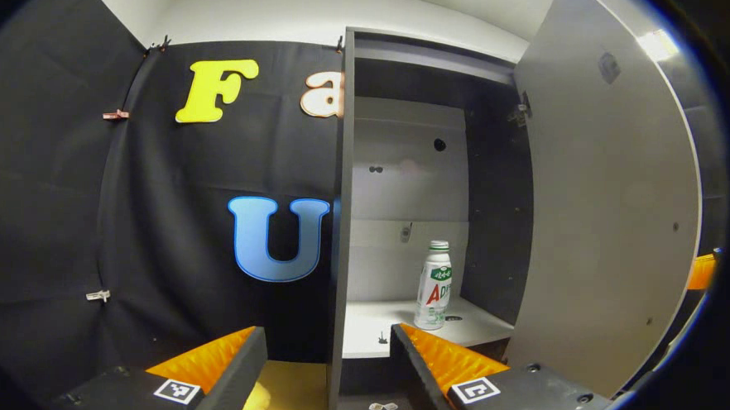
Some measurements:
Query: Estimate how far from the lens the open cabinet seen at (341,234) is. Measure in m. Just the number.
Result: 0.357
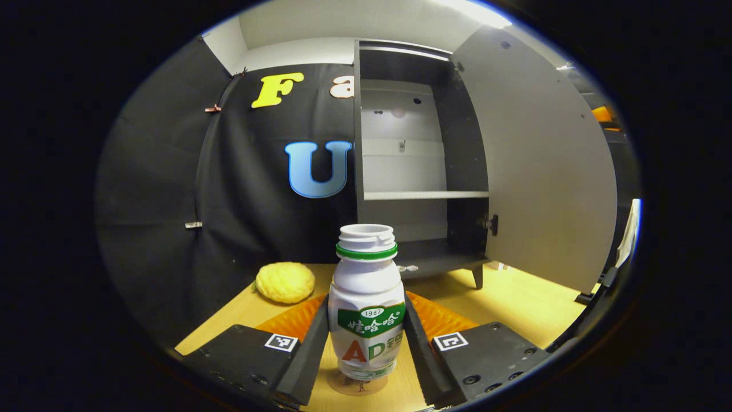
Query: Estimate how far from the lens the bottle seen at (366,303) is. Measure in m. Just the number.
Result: 0.092
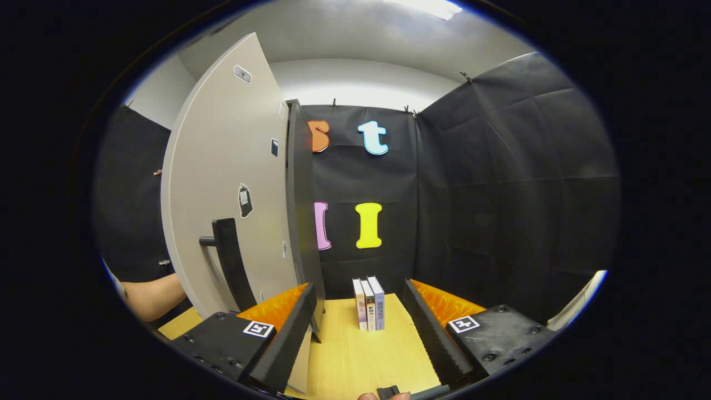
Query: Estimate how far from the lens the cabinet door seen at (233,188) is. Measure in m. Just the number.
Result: 0.172
